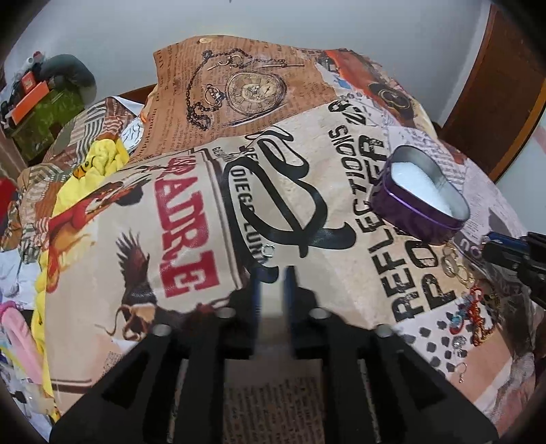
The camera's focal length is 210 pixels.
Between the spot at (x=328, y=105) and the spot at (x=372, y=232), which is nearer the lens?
spot at (x=372, y=232)

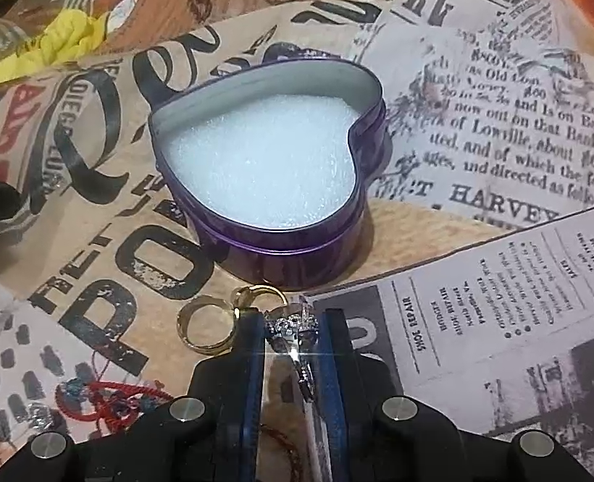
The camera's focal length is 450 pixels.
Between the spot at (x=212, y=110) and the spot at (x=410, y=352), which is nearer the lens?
spot at (x=410, y=352)

